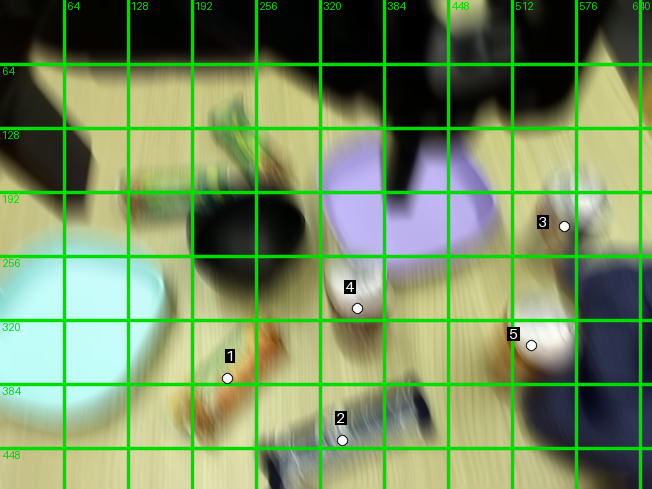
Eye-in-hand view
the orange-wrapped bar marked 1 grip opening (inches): 1.6
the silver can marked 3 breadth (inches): 2.1
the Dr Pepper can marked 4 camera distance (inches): 17.8
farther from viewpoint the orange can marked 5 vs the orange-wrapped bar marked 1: orange-wrapped bar
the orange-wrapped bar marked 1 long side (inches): 4.7
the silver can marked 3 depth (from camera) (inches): 19.8
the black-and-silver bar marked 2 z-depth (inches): 19.1
